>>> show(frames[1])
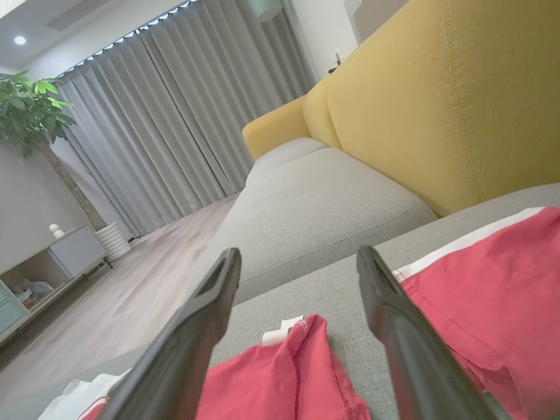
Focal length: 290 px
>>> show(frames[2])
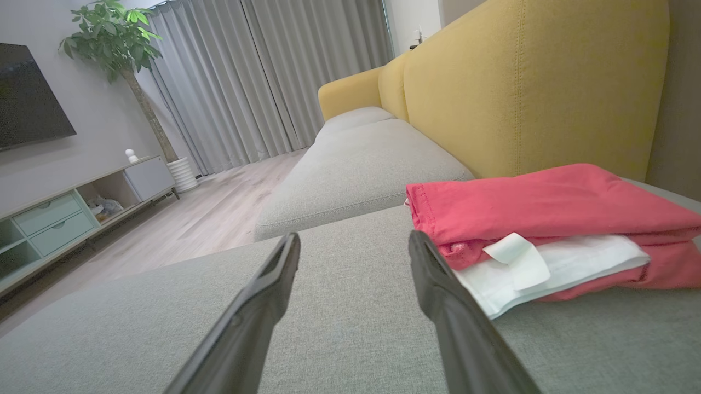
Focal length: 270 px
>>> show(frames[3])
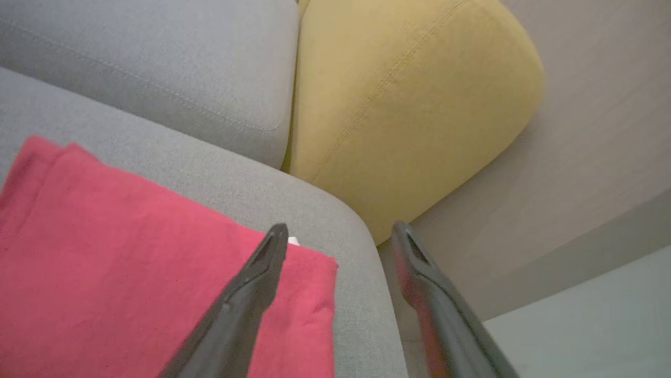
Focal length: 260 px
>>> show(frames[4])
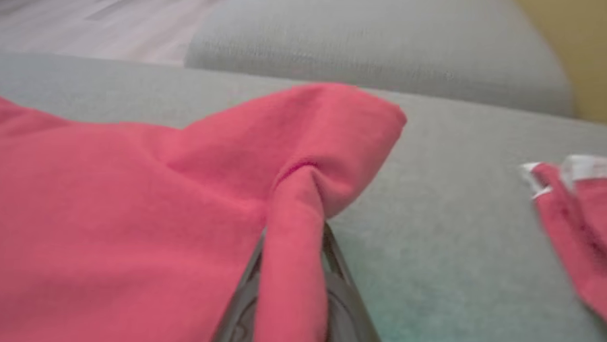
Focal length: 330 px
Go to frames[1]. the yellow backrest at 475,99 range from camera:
0.43 m.
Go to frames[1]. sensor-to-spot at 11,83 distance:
2.72 m.
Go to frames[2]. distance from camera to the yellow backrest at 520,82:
0.48 m.
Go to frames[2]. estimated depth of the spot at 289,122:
3.56 m.
